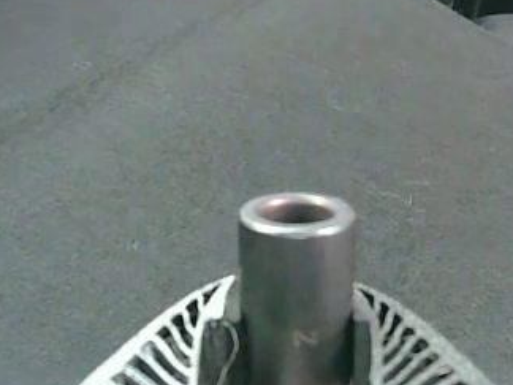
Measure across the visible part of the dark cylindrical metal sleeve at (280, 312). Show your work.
Physical size ~ 1.8 cm
Edge pixels: (243, 312), (350, 312)
Size in pixels = 350 - 243 = 107 px
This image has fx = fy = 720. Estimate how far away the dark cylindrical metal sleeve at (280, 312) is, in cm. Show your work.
Depth = focal length * physical size / size in pixels = 720 * 1.8 / 107 = 12.1 cm
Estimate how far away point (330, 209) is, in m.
0.122
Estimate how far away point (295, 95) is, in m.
0.398
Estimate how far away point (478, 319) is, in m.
0.306
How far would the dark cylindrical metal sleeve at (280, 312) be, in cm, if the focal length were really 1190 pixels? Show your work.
Depth = focal length * physical size / size in pixels = 1190 * 1.8 / 107 = 20.0 cm
